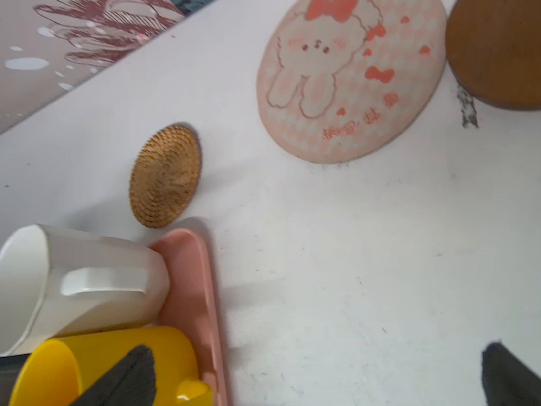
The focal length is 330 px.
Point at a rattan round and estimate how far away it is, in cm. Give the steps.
Location: (165, 176)
Edges: (154, 227), (177, 123)
Size in pixels = sqrt((177 - 154)**2 + (227 - 123)**2) = 107 px
Actual size ~ 10.9 cm
Distance = focal length * actual size / size in pixels = 330 * 10.9 / 107 = 33.6 cm
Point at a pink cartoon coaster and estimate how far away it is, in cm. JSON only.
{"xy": [350, 61], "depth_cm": 28.7}
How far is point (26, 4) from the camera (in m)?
0.441
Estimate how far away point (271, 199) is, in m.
0.290
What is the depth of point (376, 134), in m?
0.257
